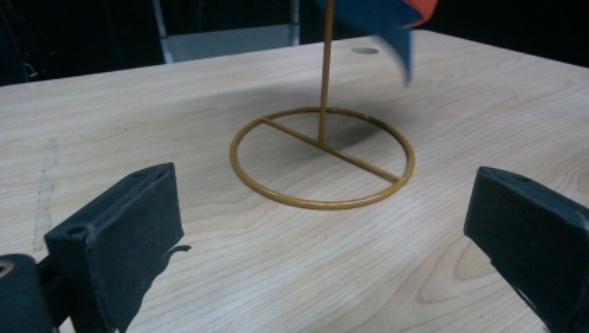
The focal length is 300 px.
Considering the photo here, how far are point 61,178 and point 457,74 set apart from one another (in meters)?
0.501

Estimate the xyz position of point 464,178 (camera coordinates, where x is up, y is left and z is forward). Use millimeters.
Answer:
(-9, -135, 239)

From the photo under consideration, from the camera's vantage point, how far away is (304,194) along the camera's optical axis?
220 mm

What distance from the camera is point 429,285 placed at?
0.161 m

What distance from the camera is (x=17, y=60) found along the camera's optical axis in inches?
40.64

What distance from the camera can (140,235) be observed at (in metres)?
0.070

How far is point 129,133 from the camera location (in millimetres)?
293

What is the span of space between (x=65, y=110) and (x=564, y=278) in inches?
16.75

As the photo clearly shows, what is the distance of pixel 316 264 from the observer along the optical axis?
0.563 ft

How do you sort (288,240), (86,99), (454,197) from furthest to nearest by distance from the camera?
(86,99)
(454,197)
(288,240)

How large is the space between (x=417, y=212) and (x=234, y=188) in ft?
0.435

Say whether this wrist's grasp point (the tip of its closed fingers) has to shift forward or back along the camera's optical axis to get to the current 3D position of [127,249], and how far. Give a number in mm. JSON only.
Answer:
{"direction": "back", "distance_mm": 49}

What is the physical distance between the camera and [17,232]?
0.189 m

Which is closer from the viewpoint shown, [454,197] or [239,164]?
[454,197]

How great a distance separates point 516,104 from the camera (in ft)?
1.181

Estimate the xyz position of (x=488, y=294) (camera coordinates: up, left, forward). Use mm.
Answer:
(-67, -101, 157)

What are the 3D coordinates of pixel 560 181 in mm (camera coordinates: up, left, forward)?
(-11, -211, 237)

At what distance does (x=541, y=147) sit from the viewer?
0.915 feet

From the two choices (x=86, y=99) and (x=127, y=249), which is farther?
(x=86, y=99)

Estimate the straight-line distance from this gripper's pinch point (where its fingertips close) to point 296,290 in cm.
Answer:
7.3

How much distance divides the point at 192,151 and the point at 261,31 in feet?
5.527

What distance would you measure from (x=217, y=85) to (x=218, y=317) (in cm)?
32.0

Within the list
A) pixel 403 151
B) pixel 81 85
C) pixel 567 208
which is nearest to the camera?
pixel 567 208

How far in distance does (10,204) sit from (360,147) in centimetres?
27.0

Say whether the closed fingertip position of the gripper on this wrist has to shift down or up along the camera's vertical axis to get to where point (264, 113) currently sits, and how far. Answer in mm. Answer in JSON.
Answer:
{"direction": "up", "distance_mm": 67}

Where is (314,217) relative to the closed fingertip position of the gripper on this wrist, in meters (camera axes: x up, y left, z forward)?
(-0.026, -0.004, 0.089)

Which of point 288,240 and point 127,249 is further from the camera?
point 288,240
